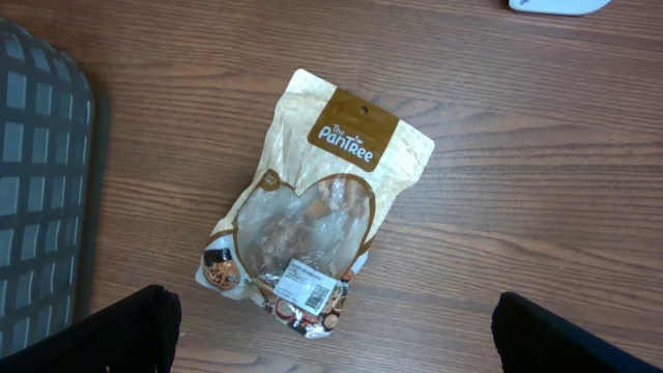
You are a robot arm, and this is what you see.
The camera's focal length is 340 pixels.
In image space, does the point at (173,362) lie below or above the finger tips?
Below.
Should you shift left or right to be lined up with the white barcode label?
Left.
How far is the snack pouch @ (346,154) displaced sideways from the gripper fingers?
Right by 13 mm.
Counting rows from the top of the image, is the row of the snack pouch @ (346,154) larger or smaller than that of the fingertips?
Smaller.
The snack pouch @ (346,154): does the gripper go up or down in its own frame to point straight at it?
Down.
